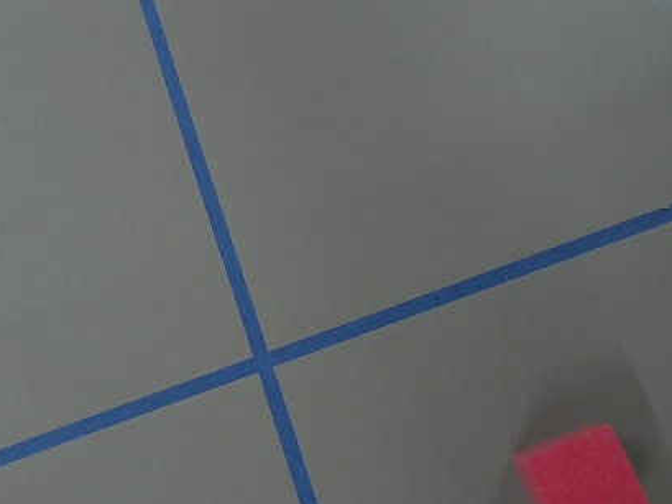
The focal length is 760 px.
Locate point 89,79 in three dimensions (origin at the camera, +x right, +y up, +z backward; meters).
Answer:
(-0.174, 0.122, -0.530)

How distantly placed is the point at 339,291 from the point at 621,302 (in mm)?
171

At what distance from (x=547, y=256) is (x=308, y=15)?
231mm

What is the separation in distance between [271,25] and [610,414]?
334 millimetres

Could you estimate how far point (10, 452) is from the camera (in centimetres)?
47.7

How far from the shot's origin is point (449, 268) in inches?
18.91

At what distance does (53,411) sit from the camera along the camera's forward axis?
1.578 feet

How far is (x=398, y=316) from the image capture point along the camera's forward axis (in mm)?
477

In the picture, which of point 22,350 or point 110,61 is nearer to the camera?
point 22,350

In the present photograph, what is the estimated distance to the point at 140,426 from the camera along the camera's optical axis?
475 mm

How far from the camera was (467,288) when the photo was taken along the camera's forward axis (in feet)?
1.565

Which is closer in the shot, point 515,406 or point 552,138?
point 515,406

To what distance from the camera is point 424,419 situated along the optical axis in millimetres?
462

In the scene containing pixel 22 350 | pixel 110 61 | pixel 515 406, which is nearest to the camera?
pixel 515 406

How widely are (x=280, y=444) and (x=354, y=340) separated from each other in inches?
3.03

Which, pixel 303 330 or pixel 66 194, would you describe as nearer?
pixel 303 330

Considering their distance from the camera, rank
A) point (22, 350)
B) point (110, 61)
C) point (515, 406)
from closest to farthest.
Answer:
1. point (515, 406)
2. point (22, 350)
3. point (110, 61)

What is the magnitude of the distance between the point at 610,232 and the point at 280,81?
0.236m

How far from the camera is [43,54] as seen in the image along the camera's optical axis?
0.537m

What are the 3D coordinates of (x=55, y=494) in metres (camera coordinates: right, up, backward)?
(-0.173, -0.150, -0.470)

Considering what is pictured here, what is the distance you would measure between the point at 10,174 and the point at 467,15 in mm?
332

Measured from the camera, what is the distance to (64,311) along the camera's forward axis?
49.5cm

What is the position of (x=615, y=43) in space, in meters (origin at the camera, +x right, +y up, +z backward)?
(0.184, 0.137, -0.503)
